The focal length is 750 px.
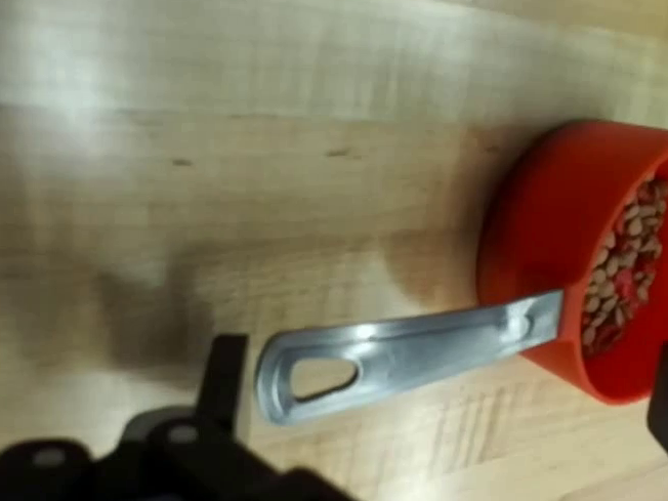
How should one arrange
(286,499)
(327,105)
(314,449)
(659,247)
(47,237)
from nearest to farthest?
(286,499)
(47,237)
(327,105)
(314,449)
(659,247)

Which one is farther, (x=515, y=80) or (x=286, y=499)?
(x=515, y=80)

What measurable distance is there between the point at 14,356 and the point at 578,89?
0.507 ft

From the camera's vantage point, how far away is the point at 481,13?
0.578 ft

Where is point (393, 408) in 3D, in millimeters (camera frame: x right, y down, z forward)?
(16, 42, 198)

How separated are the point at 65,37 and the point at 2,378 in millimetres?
62

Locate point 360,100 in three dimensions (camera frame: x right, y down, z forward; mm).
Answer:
(6, -32, 163)

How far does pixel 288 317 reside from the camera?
0.17m

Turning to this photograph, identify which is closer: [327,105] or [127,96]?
[127,96]

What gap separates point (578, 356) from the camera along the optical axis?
0.580 feet

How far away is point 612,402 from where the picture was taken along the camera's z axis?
196 millimetres

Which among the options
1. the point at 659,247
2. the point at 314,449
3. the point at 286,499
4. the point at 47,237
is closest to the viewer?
the point at 286,499

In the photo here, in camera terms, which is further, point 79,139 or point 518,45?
point 518,45

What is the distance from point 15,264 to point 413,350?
75mm

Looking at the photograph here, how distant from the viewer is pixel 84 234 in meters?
0.14

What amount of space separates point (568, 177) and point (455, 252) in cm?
3.3

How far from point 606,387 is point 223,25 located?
0.448 ft

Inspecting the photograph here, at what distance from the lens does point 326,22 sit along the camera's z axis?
0.503 feet

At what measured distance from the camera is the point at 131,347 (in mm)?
148

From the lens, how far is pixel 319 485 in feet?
0.31

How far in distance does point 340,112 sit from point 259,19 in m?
0.03

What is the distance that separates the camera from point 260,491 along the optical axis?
9.3 cm

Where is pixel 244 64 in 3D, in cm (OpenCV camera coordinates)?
(-1.7, -3.6, 14.5)
